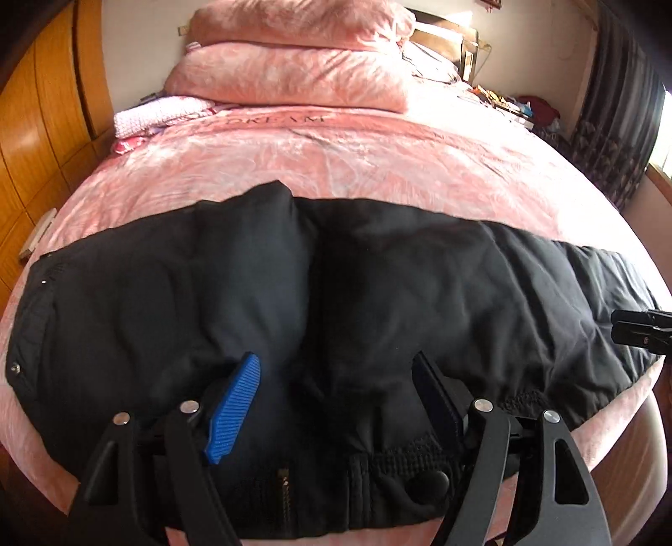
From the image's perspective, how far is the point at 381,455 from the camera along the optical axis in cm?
9.6

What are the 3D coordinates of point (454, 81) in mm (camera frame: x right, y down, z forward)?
(737, -1267, 1086)

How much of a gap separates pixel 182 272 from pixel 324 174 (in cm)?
21.6

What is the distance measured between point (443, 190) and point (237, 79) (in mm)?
532

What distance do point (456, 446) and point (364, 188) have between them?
0.873 feet

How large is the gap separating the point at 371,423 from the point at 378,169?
296 millimetres

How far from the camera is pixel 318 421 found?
109mm

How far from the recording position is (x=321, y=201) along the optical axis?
210 millimetres

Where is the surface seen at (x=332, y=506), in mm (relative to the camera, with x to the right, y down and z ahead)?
(-1, 95, 81)

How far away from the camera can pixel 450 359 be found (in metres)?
0.130

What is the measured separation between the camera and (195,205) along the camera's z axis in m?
0.174

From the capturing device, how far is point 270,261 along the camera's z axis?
154 mm

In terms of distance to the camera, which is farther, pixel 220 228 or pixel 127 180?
pixel 127 180

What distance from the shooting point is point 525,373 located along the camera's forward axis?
0.125 metres

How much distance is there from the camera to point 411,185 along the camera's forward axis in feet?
0.948

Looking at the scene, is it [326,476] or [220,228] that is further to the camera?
[220,228]

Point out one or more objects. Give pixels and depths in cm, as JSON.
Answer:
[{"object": "small folded pink knit cloth", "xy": [156, 116], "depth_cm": 40.3}]

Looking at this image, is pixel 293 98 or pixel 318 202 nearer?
pixel 318 202
